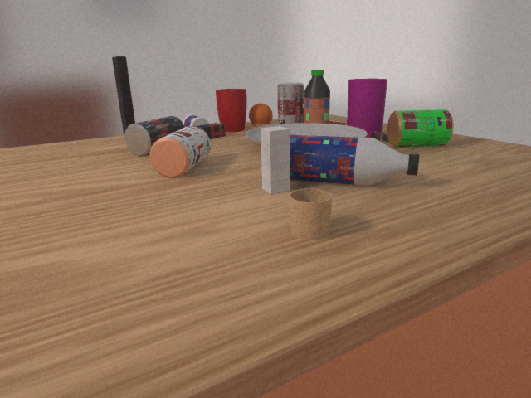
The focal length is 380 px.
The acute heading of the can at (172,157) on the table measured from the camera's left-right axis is 81 deg.
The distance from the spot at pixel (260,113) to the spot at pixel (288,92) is 11.7 centimetres.
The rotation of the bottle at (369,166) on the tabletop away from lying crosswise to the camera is 19 deg.
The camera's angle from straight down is 70 deg.
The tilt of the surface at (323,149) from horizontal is 52 deg.
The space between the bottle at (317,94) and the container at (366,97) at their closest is 4.5 centimetres.
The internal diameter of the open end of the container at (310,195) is 4.1 centimetres.
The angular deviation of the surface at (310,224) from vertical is 3 deg.
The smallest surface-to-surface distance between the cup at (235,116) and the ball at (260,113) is 1.4 centimetres.
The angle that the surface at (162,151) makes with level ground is 90 deg.
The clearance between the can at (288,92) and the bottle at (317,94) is 2.1 centimetres.
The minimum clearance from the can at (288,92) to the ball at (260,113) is 4.1 centimetres.
